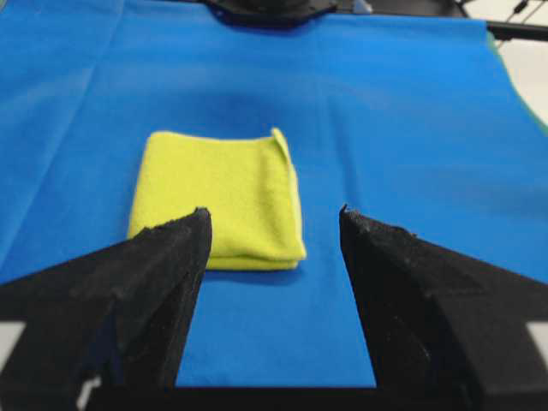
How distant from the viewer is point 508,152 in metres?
0.58

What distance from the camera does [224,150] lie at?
0.52 metres

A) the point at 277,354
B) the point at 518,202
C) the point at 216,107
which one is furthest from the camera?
the point at 216,107

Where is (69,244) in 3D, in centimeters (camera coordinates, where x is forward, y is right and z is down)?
(44.3, -15.8, 3.4)

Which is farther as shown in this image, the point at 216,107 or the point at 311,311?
the point at 216,107

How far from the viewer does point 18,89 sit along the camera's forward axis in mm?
605

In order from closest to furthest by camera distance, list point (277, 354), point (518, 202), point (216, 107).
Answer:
point (277, 354) → point (518, 202) → point (216, 107)

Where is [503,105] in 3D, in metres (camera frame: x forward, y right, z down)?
(0.643, 0.284, -0.114)

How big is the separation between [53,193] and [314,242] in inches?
9.27

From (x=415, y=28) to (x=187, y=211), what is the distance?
0.48m

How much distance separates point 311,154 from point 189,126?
0.433ft

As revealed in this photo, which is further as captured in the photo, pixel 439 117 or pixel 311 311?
pixel 439 117

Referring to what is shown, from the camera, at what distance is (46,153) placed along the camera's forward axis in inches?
20.68

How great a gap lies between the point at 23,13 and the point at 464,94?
0.59 m

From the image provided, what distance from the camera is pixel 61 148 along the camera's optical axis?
1.747ft

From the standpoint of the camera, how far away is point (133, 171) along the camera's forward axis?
514 mm

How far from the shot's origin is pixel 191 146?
0.52m

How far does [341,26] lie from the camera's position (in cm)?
76.9

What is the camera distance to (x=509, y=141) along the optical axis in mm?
591

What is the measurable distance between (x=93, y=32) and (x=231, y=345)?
1.653 feet

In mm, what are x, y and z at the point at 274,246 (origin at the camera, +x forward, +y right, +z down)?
(434, 8, 35)

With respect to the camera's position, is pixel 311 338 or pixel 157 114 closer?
pixel 311 338

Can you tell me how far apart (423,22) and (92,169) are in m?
0.51
